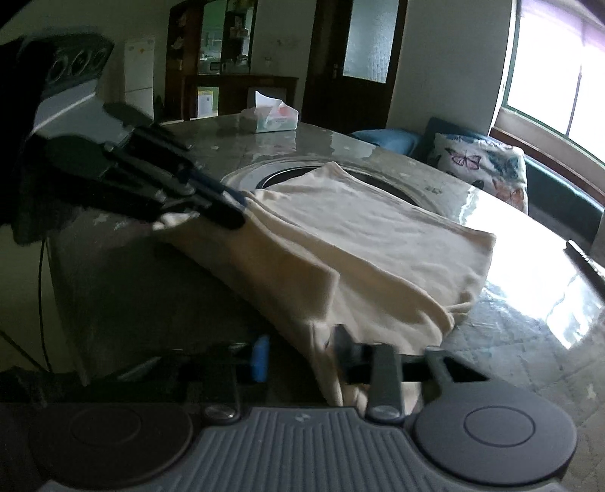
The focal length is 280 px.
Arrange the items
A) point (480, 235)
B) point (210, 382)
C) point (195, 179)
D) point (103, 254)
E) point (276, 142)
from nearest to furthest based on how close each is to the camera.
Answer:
point (210, 382) → point (195, 179) → point (103, 254) → point (480, 235) → point (276, 142)

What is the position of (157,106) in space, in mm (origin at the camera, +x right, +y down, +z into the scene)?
(-2385, -2598, 3692)

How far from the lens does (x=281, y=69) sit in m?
2.279

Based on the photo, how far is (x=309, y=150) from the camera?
0.538 m

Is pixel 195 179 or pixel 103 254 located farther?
pixel 103 254

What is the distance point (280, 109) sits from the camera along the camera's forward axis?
0.611 m

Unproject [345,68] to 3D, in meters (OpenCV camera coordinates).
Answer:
(0.416, -1.854, 2.202)

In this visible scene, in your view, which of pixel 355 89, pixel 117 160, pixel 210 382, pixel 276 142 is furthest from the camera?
pixel 355 89

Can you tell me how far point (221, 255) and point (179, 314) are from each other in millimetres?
55

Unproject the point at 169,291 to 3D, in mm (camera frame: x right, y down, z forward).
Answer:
(-104, 22, 206)

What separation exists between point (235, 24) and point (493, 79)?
9.607 ft

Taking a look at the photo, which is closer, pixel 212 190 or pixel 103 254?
pixel 212 190

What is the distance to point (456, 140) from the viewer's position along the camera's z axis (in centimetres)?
137.3

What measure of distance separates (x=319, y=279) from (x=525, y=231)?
48.6cm

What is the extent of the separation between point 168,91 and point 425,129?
407.7 centimetres

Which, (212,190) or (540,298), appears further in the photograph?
(540,298)

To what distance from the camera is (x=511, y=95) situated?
1.648 m

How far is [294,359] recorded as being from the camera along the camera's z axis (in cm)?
17.2

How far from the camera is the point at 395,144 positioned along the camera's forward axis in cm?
139.1

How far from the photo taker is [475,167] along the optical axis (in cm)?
127.9

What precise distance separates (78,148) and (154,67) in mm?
4862

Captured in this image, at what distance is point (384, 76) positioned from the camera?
6.721ft

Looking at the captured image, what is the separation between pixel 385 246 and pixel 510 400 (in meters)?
0.245
